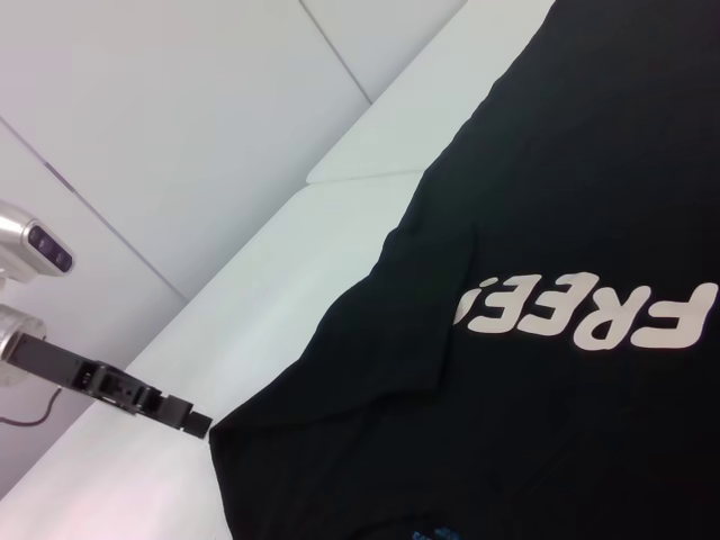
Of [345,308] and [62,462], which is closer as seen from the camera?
[345,308]

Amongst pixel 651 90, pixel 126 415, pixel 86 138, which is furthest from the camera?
pixel 86 138

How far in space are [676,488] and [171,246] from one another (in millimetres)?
763

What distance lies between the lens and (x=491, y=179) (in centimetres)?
60.3

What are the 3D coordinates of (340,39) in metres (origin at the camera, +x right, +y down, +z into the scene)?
(-0.040, -0.345, 1.020)

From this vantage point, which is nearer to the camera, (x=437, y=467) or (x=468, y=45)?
(x=437, y=467)

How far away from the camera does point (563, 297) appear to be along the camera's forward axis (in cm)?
42.3

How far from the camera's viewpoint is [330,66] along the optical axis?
101.6cm

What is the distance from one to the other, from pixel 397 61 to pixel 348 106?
4.51 inches

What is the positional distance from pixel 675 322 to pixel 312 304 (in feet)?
1.189

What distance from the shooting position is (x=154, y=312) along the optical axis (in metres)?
0.924

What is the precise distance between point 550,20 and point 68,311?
69.2 cm

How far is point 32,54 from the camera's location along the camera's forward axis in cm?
82.5

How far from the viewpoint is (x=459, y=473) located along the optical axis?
0.370 meters

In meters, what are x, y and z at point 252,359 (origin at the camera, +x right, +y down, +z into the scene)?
(-0.108, 0.083, 0.642)

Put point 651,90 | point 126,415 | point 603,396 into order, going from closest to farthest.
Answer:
point 603,396
point 651,90
point 126,415

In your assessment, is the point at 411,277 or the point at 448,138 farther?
the point at 448,138

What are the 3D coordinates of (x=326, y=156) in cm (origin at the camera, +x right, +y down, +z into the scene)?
(-5.8, -16.4, 97.8)

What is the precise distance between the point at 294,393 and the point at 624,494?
0.288 meters

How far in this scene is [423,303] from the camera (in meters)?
0.517

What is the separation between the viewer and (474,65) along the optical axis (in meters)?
0.867

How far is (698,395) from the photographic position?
0.314 metres

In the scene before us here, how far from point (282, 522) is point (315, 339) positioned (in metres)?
0.175
